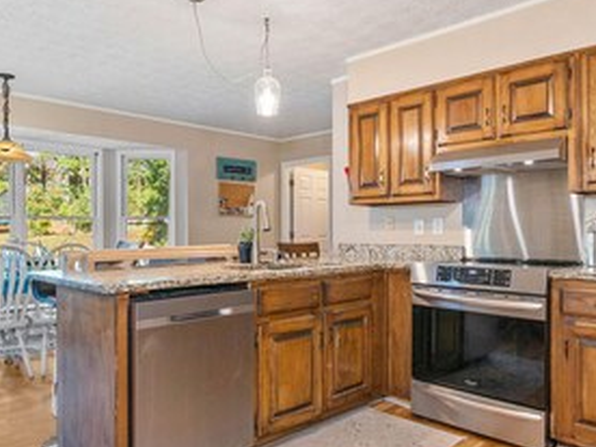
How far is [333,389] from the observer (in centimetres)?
291

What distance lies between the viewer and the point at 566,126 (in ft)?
9.09

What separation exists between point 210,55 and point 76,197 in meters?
2.94

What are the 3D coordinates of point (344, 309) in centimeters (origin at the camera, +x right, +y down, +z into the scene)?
(28, 51, 296)

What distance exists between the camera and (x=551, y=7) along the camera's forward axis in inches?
114

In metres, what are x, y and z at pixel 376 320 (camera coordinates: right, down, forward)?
(0.51, 0.63, 3.21)

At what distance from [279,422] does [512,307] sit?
53.4 inches

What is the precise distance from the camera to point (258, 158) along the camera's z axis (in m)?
7.01

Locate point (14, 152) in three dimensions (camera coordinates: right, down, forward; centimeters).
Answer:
(-228, -57, 409)

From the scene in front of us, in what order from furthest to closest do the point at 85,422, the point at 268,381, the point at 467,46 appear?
the point at 467,46, the point at 268,381, the point at 85,422

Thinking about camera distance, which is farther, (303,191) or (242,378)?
(303,191)

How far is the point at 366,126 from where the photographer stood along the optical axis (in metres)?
3.79

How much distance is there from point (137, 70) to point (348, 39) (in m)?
1.82

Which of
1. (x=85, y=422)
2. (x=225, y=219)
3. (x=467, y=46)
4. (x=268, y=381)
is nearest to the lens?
(x=85, y=422)

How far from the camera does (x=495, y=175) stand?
3.32 metres

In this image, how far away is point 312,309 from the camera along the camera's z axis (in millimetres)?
2776

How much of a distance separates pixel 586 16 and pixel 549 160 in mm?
830

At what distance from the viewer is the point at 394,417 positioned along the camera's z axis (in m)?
3.03

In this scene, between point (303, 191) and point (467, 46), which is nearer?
point (467, 46)

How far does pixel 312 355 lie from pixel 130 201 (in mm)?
4125

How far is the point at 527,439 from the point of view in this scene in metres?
2.56

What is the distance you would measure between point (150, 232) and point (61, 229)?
1.01 metres

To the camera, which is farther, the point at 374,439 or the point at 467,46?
the point at 467,46
